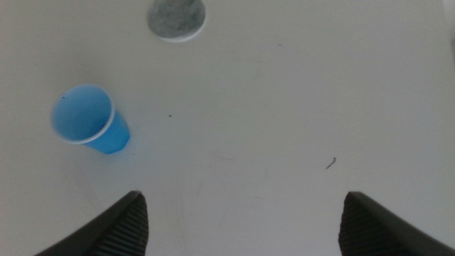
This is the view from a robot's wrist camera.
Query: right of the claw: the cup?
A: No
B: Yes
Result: A
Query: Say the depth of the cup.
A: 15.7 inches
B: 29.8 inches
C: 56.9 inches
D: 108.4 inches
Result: A
